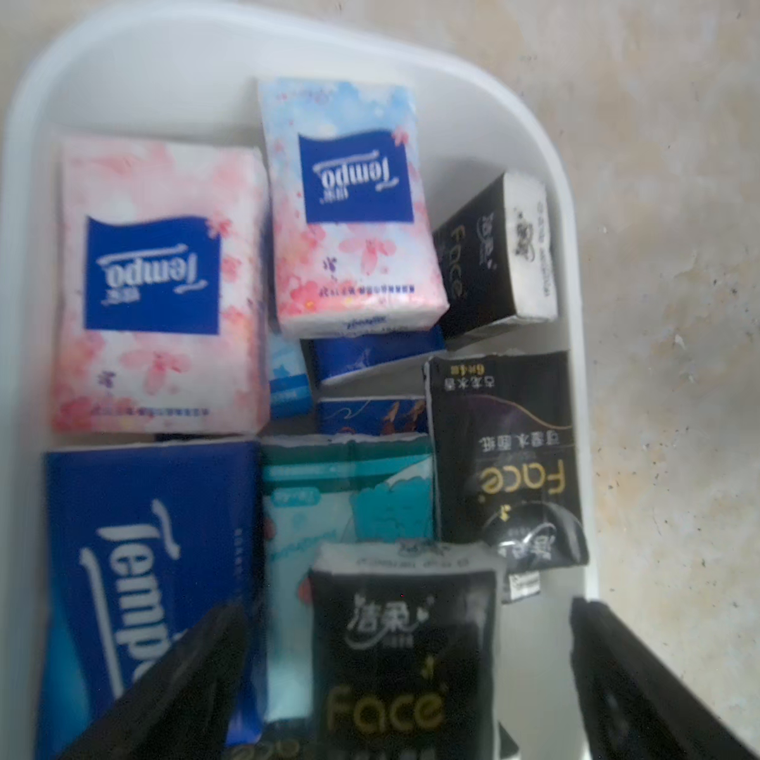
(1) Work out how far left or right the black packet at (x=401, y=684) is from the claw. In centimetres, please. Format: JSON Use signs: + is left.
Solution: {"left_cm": 0.3}
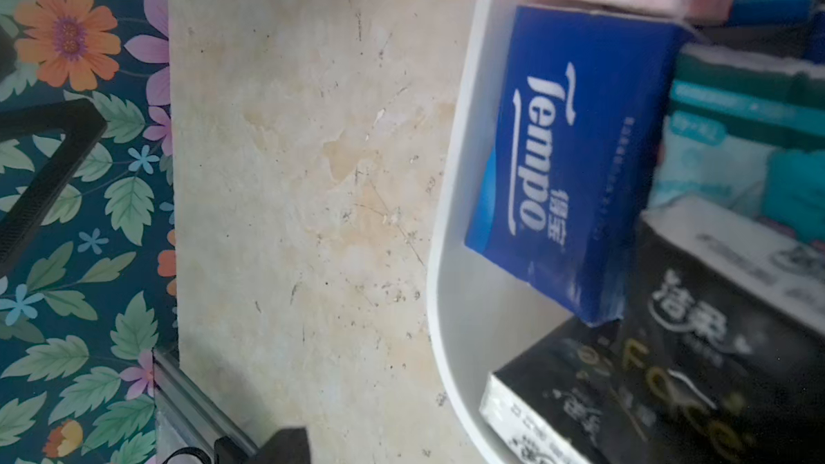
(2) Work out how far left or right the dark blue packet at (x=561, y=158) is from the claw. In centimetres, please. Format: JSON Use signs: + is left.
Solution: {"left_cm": -2.6}
